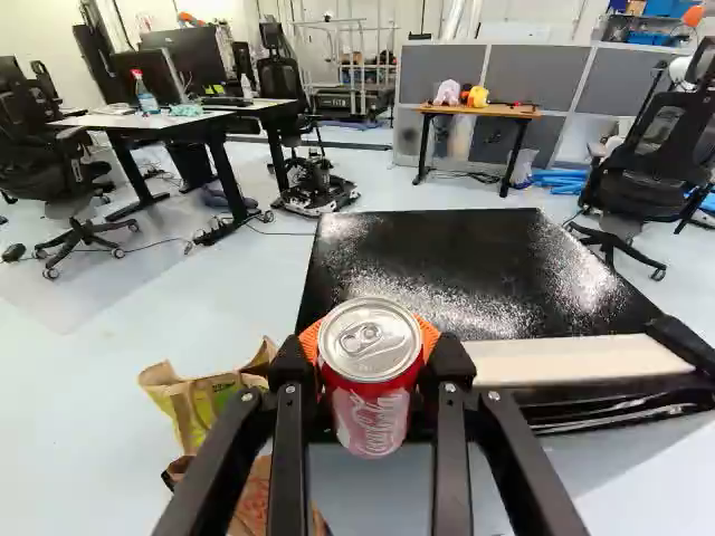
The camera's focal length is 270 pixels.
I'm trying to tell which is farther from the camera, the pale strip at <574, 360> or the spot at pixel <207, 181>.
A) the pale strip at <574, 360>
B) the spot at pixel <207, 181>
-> B
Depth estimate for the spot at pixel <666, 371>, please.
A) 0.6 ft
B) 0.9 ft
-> B
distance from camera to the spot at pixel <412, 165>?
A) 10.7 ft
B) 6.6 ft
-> A
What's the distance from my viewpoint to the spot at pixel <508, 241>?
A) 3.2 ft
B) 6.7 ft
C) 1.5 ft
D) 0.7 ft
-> C
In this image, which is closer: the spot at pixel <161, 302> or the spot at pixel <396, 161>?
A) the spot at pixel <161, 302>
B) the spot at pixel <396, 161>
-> A
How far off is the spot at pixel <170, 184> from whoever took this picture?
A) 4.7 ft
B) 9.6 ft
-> B
